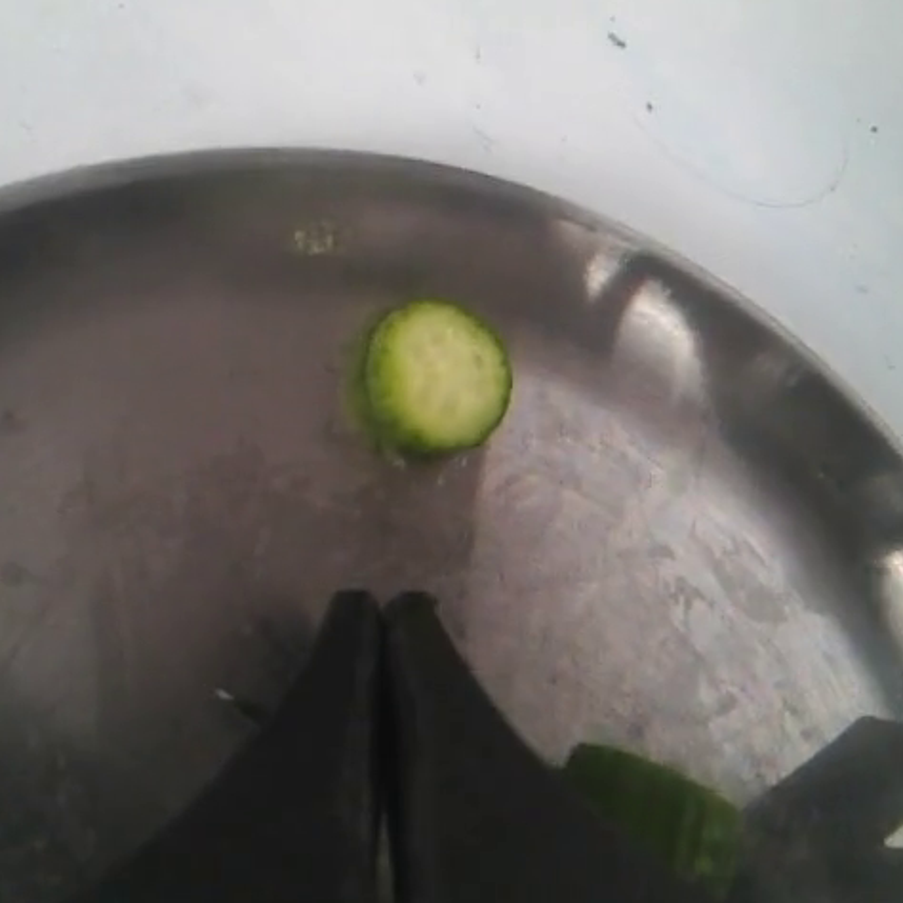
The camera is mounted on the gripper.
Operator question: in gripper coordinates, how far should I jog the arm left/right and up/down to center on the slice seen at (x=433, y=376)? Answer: 0.8 centimeters to the right and 2.8 centimeters up.
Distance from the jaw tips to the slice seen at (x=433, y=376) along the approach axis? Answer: 3.4 centimeters.
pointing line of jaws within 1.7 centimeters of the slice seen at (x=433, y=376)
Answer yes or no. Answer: no
